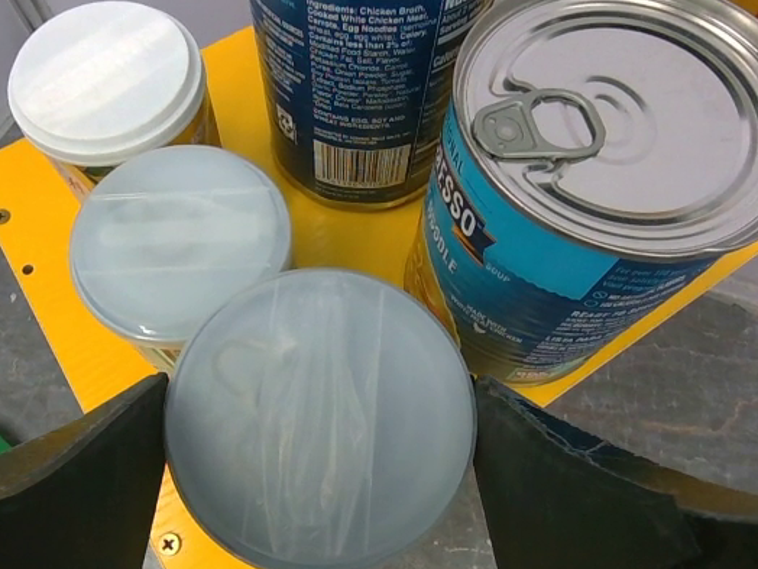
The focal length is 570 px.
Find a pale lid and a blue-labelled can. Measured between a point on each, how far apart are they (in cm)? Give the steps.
Pale lid: at (184, 226), depth ≈ 17.1 cm
Blue-labelled can: at (611, 157), depth ≈ 13.3 cm
Offset in the image plane ≈ 11.1 cm
Depth offset = 17.1 - 13.3 = 3.8 cm
Straight-line distance = √(offset in the image plane² + depth offset²) = √(11.1² + 3.8²) = 11.7 cm
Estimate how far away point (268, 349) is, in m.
0.137
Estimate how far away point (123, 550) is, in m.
0.115
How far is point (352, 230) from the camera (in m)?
0.248
